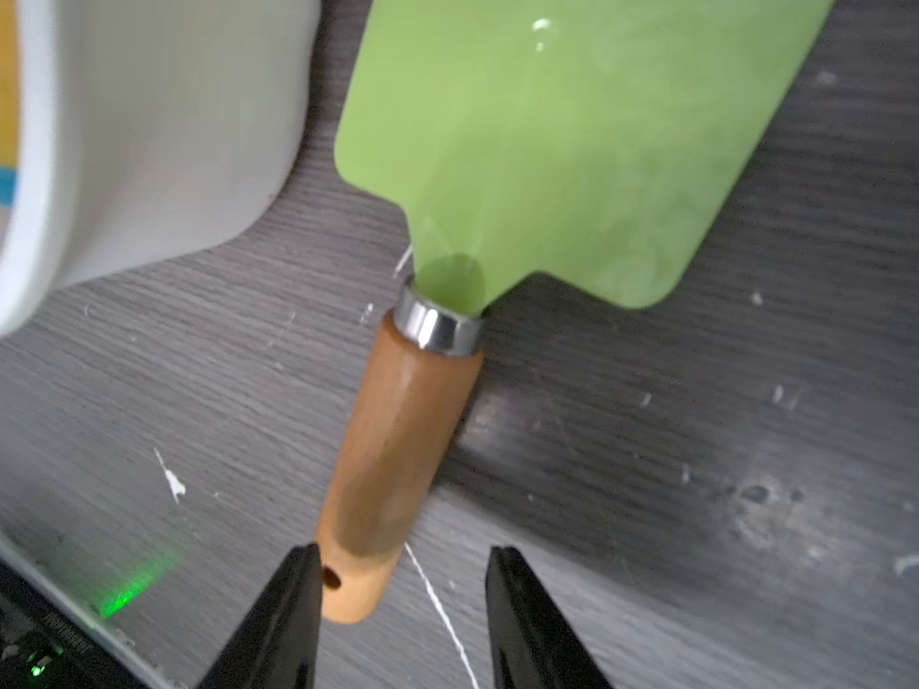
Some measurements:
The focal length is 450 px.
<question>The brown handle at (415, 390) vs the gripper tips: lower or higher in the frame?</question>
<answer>higher</answer>
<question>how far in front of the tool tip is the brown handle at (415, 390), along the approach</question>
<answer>around 10 mm</answer>
